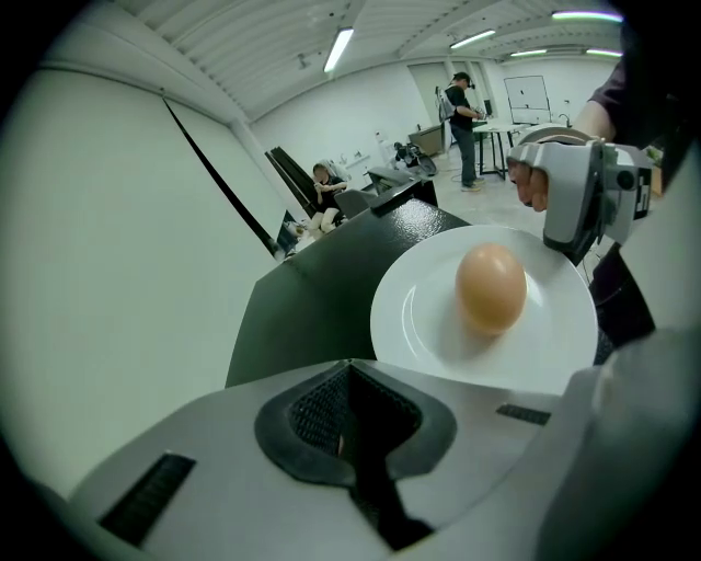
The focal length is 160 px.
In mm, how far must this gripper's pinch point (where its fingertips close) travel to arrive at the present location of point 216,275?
861

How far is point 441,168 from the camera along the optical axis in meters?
3.041

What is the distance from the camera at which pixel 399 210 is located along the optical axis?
247mm

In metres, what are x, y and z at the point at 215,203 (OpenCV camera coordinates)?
(-0.959, -0.536, 0.924)

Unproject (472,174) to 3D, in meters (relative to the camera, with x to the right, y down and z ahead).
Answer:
(2.011, -1.701, 2.071)

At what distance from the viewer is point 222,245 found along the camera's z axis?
81.7cm

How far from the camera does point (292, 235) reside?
2.473 metres

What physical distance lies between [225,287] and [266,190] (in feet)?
7.195

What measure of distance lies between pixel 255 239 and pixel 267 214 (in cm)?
59.6

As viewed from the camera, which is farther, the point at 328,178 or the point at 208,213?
the point at 328,178

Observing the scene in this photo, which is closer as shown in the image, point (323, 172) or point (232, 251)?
point (232, 251)

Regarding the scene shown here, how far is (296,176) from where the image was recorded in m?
2.840

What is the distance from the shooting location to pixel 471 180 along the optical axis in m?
2.153

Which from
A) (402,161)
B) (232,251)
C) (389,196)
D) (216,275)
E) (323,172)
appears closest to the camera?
(389,196)

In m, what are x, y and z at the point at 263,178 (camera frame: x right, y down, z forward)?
(-1.497, -1.742, 2.415)

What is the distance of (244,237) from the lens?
3.702ft

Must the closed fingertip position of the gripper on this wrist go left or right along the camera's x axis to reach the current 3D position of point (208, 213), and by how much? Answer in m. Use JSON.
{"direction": "left", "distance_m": 0.889}

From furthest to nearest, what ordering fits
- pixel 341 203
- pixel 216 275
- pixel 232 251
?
1. pixel 341 203
2. pixel 232 251
3. pixel 216 275

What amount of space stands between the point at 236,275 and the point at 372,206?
0.876 meters

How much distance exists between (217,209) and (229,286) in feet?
2.088

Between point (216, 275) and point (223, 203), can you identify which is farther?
point (223, 203)

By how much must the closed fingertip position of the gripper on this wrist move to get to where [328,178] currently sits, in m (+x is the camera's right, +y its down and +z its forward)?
(-0.342, -1.594, 2.185)

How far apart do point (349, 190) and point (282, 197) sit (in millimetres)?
2080

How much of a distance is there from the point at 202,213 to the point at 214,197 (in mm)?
312

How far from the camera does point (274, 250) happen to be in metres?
1.570

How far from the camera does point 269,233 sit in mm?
1505
